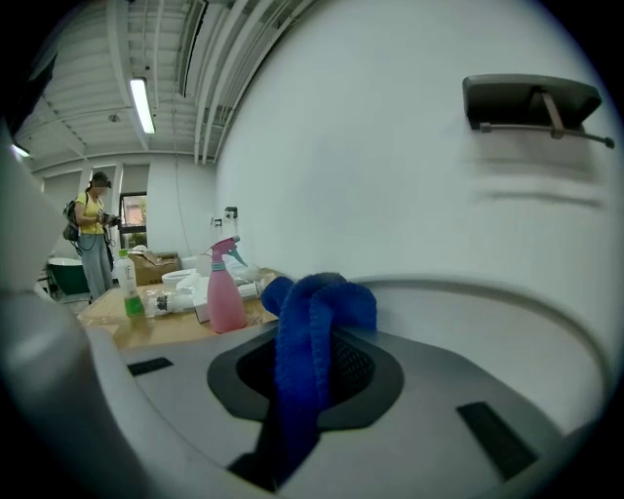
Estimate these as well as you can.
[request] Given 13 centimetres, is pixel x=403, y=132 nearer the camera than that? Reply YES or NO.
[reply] NO
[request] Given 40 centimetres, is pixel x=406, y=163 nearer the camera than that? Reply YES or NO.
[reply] YES
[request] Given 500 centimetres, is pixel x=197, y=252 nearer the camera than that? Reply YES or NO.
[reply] YES
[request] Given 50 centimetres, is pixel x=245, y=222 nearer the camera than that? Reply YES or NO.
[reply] NO
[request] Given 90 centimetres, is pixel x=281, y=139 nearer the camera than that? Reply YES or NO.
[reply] YES
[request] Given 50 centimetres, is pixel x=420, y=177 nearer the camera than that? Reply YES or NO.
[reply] YES
